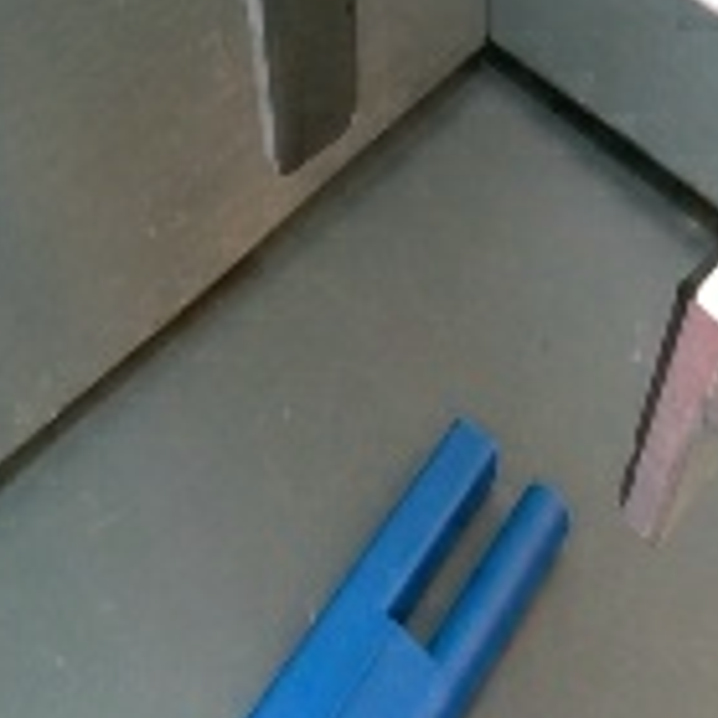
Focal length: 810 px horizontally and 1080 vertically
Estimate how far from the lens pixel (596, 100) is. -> 29.9cm.
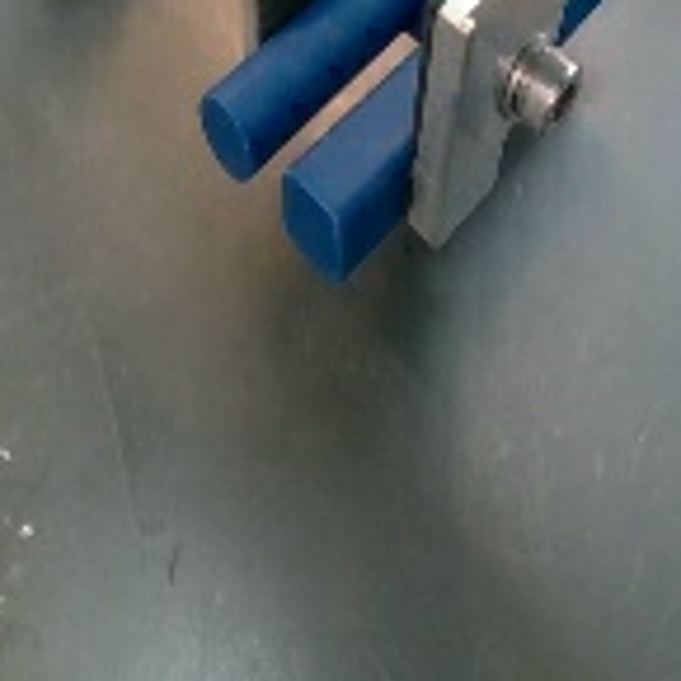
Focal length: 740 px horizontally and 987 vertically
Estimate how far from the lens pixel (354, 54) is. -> 14.5cm.
